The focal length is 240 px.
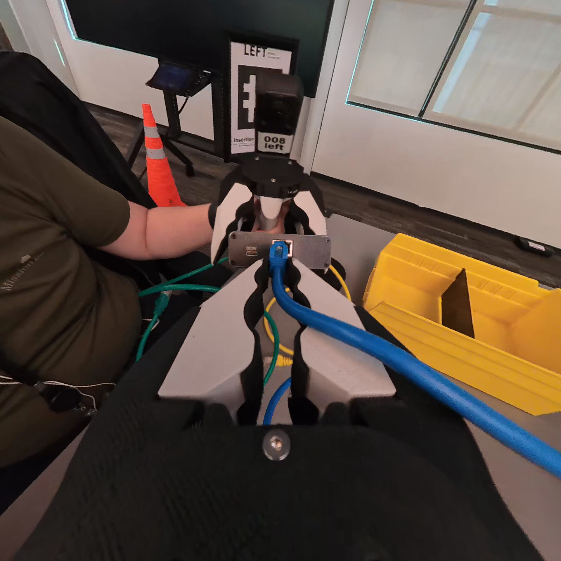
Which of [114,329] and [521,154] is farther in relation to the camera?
[521,154]

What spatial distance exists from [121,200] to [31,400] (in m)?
0.304

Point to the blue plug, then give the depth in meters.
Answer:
(278, 252), 0.148 meters

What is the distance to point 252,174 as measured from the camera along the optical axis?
0.267 m

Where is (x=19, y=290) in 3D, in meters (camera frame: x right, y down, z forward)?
(-0.306, 0.012, 0.276)

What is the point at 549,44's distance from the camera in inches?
66.42

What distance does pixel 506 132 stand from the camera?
202.4 centimetres

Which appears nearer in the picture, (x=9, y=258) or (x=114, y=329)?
(x=9, y=258)

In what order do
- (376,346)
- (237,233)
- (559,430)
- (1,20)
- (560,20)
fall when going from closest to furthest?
(376,346), (237,233), (559,430), (560,20), (1,20)

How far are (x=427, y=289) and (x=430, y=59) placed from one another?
253.2cm

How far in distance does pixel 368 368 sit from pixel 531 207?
10.516 ft

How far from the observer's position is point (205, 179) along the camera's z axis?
7.697 feet

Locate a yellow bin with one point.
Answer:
[473,327]

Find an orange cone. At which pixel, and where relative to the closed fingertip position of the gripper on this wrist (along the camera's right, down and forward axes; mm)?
(158, 164), offset (-815, -766, 1418)

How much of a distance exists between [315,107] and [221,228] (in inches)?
101.77

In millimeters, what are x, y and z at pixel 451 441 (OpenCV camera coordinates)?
(40, 37, 54)

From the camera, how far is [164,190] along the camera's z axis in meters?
1.684

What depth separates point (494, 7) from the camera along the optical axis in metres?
1.688

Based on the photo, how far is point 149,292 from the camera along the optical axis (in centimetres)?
41.6

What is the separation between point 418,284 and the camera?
50.3 cm
